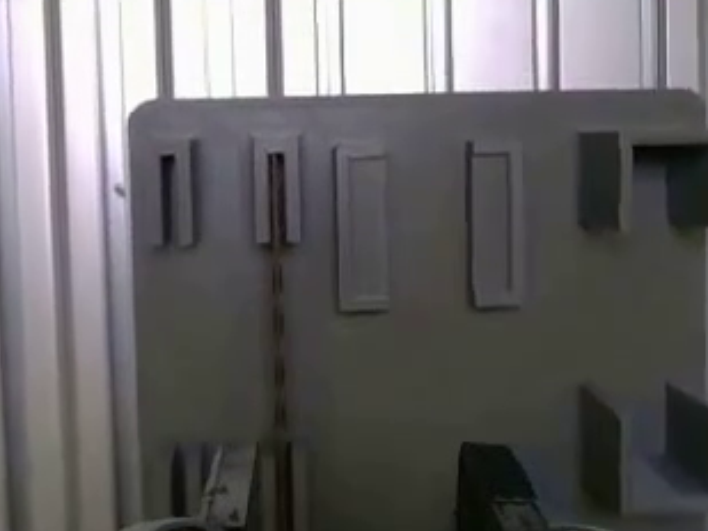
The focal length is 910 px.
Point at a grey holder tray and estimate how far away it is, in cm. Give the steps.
Pixel: (496, 252)
Endpoints: (138, 393), (706, 380)
Apparent span = √((706 - 138)² + (393 - 380)²) = 568 px
Real span ≈ 20.6 cm
Depth = focal length × real span / apparent span = 910 × 20.6 / 568 = 33.0 cm
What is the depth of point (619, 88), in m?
0.327
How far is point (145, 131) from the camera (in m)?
0.316
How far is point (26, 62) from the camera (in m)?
0.323
